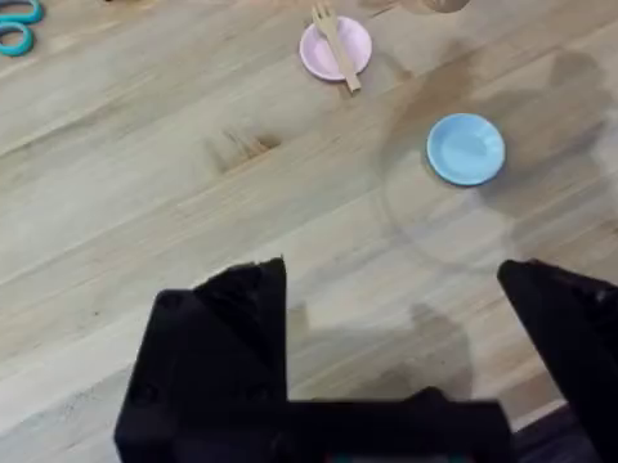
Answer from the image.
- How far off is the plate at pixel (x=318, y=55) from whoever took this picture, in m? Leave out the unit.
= 0.528
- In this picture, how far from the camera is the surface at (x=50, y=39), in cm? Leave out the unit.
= 53.9
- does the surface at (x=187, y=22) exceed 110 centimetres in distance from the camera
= no
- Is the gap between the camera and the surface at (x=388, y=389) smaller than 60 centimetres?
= yes
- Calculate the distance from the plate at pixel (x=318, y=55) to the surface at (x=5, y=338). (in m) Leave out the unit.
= 0.446
